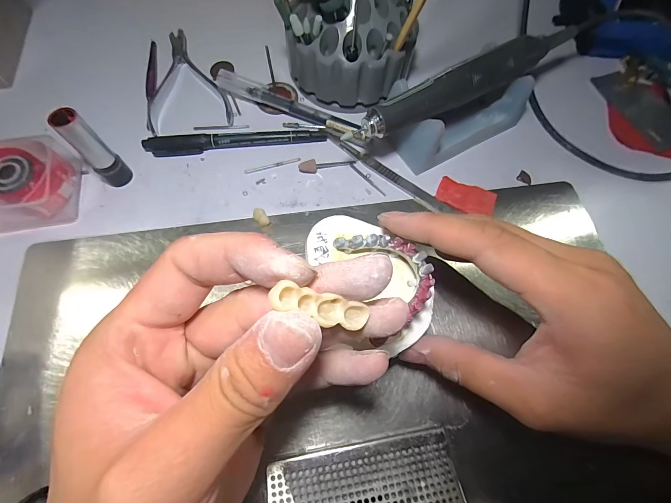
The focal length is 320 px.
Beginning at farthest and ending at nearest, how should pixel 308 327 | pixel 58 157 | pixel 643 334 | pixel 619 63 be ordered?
pixel 619 63
pixel 58 157
pixel 643 334
pixel 308 327

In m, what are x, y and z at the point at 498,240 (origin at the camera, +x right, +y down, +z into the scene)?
(0.069, -0.005, 0.135)

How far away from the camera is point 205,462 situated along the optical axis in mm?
85

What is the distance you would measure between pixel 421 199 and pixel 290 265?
0.175 meters

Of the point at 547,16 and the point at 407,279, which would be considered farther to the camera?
the point at 547,16

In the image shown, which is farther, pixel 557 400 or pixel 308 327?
pixel 557 400

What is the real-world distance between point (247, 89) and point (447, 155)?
17.1cm

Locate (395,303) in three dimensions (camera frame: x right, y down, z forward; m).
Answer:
(0.020, 0.017, 0.106)

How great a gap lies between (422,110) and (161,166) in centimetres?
19.7

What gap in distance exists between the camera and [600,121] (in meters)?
0.290

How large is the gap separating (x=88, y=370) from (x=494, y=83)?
0.281m

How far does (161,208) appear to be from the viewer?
9.24 inches

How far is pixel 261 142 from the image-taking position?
25.3 cm

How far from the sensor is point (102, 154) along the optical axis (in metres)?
0.216

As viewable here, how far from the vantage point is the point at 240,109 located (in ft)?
0.893

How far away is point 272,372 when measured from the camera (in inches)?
3.66

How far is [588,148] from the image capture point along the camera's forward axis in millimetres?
308

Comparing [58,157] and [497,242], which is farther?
[58,157]

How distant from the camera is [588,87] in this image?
0.301m

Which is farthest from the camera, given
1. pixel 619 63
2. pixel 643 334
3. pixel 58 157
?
pixel 619 63

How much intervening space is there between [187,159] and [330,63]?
0.431ft

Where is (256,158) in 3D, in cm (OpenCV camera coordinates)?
(-6.2, -7.3, 25.2)

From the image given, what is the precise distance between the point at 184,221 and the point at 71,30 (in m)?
0.259
